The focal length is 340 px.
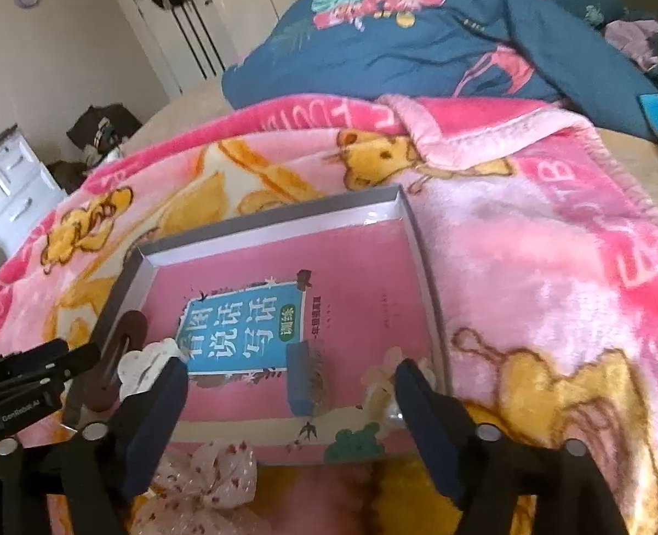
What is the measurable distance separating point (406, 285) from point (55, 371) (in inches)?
10.48

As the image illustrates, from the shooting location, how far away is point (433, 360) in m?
0.206

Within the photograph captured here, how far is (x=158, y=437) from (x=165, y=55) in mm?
3577

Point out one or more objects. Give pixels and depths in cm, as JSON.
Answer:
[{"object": "pink book", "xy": [240, 326], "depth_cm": 27.4}, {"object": "blue comb", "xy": [303, 381], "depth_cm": 19.7}, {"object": "pink cartoon blanket", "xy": [568, 268], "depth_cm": 22.3}, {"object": "shallow tray", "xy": [273, 235], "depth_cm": 33.9}, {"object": "sheer dotted bow", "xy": [212, 477], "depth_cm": 14.4}, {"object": "brown hair clip", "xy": [109, 373], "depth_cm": 25.0}]

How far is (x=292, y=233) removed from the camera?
1.106ft

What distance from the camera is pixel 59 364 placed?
6.40 inches

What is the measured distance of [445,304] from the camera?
0.240 metres

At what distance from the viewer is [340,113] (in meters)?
0.428

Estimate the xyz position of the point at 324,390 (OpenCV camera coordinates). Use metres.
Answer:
(-0.002, 0.084, 0.220)

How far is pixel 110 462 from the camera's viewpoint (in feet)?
0.197

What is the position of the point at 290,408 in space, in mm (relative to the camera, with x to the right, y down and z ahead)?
(-24, 93, 207)

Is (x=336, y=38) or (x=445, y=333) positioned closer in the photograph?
(x=445, y=333)

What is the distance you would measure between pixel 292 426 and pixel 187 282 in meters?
0.203

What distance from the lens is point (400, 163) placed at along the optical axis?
37.1 cm

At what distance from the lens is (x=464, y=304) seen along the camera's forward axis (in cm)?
23.5

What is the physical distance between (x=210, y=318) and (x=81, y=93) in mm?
2547

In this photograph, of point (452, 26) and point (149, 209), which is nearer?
point (452, 26)

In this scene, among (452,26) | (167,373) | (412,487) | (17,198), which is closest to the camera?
(167,373)
